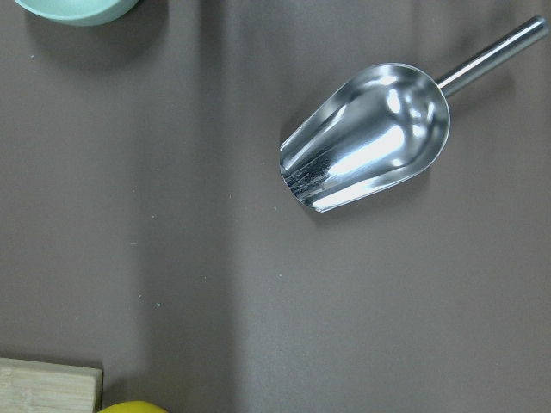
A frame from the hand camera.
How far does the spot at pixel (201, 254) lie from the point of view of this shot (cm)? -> I'd say 37.4 cm.
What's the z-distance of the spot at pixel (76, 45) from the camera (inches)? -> I'd estimate 14.6 in.
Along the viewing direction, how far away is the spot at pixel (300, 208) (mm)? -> 371 mm.
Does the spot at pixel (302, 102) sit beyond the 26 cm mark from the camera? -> Yep
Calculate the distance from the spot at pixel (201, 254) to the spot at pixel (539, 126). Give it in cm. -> Somewhere around 33.4 cm.
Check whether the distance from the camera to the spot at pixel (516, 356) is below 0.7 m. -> Yep
